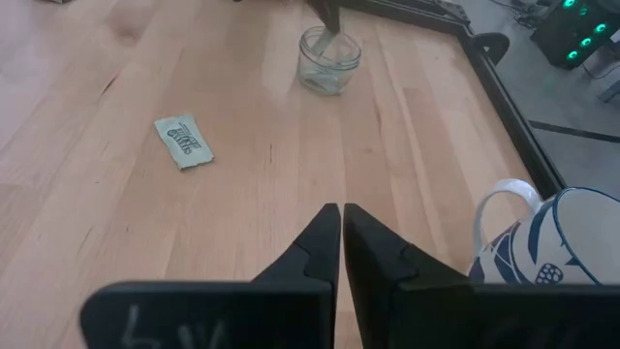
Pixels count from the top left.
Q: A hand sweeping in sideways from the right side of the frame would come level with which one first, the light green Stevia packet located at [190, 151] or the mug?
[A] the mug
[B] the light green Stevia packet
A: A
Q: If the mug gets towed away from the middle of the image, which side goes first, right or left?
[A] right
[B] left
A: A
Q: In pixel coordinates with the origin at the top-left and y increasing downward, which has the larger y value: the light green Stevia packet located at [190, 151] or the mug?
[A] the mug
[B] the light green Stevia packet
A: A
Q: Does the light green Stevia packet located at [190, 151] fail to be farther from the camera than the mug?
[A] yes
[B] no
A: B
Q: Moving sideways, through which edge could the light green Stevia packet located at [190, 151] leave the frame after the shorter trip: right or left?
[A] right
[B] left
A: B
